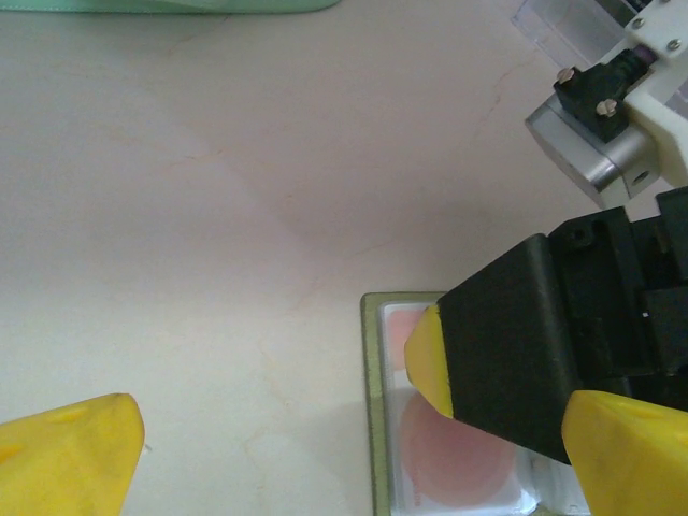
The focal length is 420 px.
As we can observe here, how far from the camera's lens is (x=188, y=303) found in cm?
19.2

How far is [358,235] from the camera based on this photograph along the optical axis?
0.710 ft

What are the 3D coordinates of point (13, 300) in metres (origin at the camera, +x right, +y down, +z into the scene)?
(-0.142, 0.019, 0.180)

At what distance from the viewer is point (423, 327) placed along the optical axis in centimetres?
14.1

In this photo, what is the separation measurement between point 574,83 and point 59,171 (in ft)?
0.726

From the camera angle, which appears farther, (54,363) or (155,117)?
(155,117)

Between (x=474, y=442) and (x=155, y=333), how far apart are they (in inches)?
5.93

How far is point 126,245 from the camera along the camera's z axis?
19.4cm

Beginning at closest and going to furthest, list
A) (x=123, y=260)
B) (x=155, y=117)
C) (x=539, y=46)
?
(x=123, y=260)
(x=155, y=117)
(x=539, y=46)

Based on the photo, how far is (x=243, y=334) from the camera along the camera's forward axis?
193 millimetres

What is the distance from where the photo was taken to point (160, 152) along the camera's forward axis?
0.688ft

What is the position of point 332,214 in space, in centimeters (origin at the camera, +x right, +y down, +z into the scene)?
(-0.6, -2.2, 21.7)

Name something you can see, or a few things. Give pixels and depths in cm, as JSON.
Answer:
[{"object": "table", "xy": [215, 215], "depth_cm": 20.6}]

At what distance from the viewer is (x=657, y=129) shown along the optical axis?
0.131m

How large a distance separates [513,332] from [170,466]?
0.147m

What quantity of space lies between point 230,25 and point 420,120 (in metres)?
0.121

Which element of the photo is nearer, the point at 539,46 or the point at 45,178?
the point at 45,178

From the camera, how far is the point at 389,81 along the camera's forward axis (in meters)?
0.247
